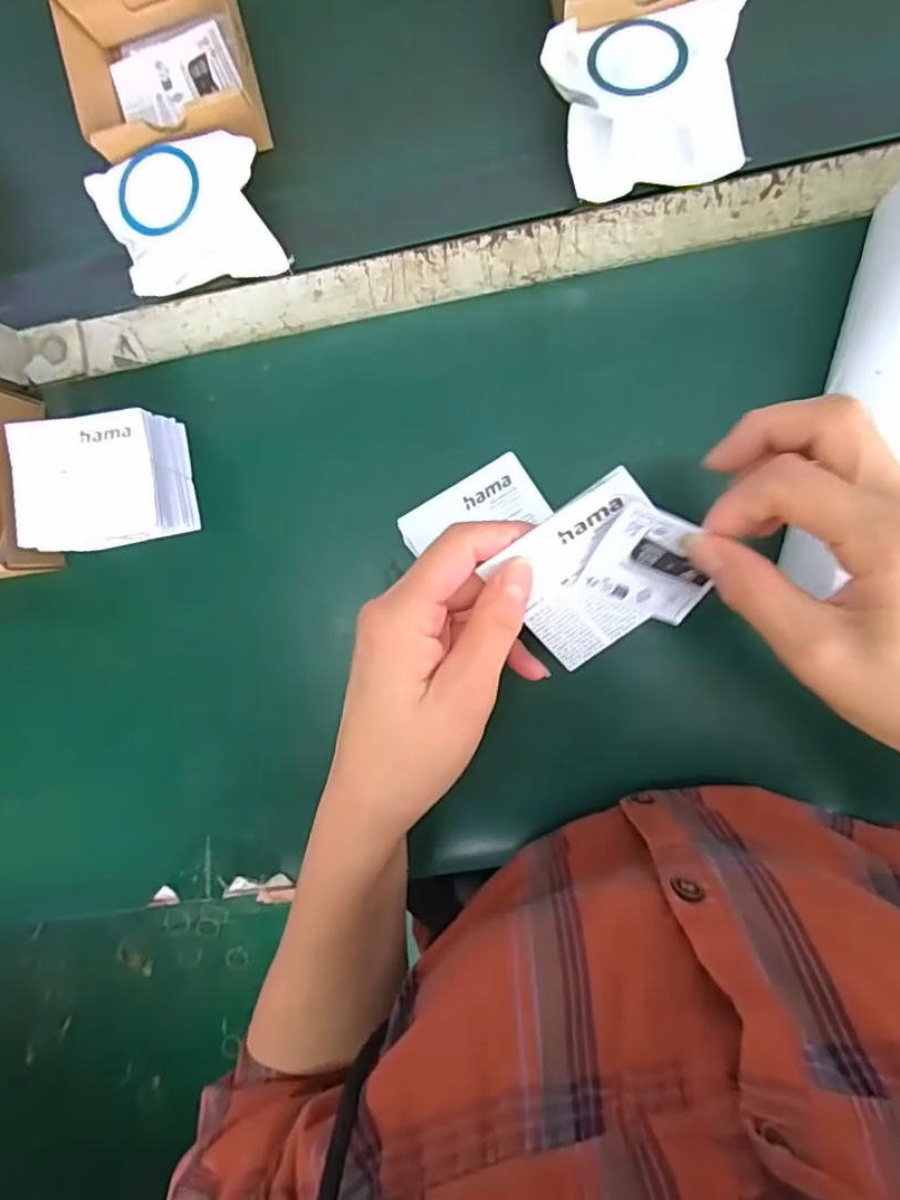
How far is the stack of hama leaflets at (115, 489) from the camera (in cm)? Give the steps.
Endpoints: (11, 479), (193, 479)
Actual size ~ 11.1 cm
Apparent size = 193 - 11 = 182 px
Focal length ~ 640 px
Depth = focal length * actual size / apparent size = 640 * 11.1 / 182 = 39.0 cm
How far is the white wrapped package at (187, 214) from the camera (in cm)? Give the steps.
Endpoints: (87, 195), (254, 143)
Actual size ~ 11.0 cm
Apparent size = sqrt((254 - 87)**2 + (195 - 143)**2) = 175 px
Depth = focal length * actual size / apparent size = 640 * 11.0 / 175 = 40.2 cm
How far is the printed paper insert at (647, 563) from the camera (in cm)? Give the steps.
Endpoints: (603, 536), (709, 590)
Actual size ~ 5.0 cm
Apparent size = sqrt((709 - 603)**2 + (590 - 536)**2) = 119 px
Depth = focal length * actual size / apparent size = 640 * 5.0 / 119 = 26.9 cm
